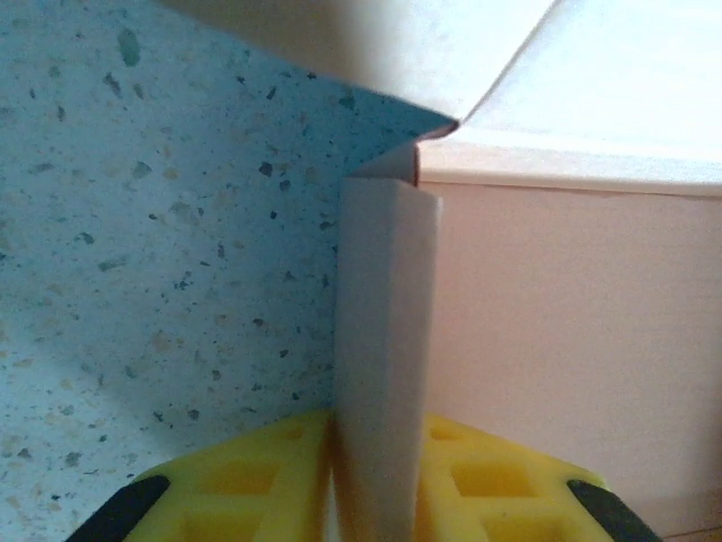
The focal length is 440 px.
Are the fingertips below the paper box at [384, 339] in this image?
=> Yes
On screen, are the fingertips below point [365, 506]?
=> No
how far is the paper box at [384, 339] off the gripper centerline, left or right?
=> Right: 0.002 metres
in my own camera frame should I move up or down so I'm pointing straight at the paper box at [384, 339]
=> Up
